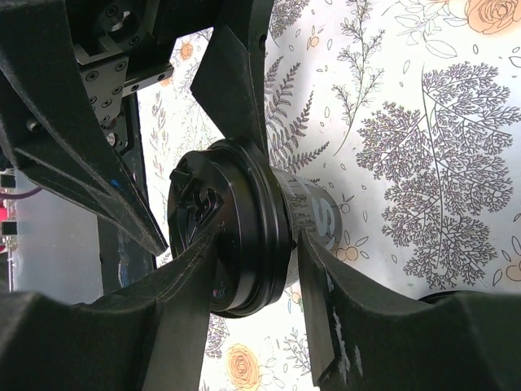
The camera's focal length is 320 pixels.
Which side would I find the round black plastic sip lid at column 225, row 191 on relative to my fingers, left or right? Format: JSON Answer: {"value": "left"}
What is the depth value of the round black plastic sip lid (inches)? A rough figure will do. Format: JSON Answer: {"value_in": 6}
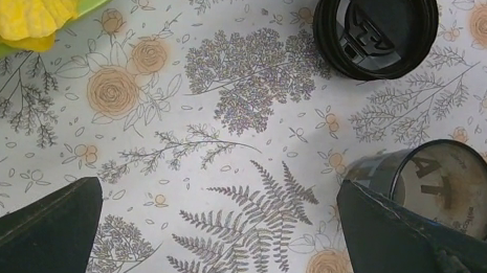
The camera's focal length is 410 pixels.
Which side would I find the lid at column 376, row 16 on relative to my fingers, left or right? Format: JSON Answer: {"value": "right"}
What is the depth value of the lid at column 376, row 16 (inches)? A rough figure will do. Format: JSON Answer: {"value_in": 13}
